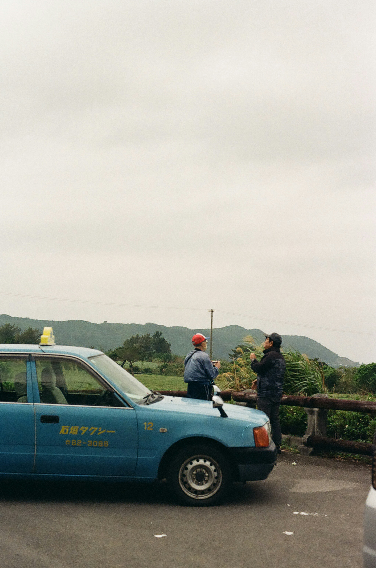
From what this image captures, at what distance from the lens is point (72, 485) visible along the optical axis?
23.9ft

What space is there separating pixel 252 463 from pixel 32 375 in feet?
8.48

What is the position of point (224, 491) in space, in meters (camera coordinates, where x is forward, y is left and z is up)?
(6.34, -0.39, -2.21)

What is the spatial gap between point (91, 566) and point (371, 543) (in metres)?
2.28

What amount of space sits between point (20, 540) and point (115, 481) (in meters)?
1.39

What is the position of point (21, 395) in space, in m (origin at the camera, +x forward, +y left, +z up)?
(6.50, 1.83, -1.22)

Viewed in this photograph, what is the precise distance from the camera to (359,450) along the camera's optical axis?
900 cm

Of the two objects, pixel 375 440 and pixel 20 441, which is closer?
pixel 375 440

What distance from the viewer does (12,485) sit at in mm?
7215

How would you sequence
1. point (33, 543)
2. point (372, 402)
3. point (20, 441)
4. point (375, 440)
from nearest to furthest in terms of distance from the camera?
1. point (375, 440)
2. point (33, 543)
3. point (20, 441)
4. point (372, 402)

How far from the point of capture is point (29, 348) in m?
6.84

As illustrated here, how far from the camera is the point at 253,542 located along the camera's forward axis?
5250mm

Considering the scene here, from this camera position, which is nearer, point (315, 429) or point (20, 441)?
point (20, 441)

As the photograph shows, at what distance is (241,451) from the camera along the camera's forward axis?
6.37 meters

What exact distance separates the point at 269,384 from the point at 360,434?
216 centimetres

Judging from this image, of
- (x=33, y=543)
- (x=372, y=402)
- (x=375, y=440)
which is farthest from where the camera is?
(x=372, y=402)

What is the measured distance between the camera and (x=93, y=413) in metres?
6.38

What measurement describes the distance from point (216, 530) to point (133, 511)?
1.02 m

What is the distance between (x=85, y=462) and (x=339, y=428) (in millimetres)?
5466

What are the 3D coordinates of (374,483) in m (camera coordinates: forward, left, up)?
(3.47, -1.09, -1.16)

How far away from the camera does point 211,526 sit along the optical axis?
5.68m

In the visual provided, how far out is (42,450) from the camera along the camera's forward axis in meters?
6.30

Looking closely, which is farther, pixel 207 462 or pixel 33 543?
pixel 207 462
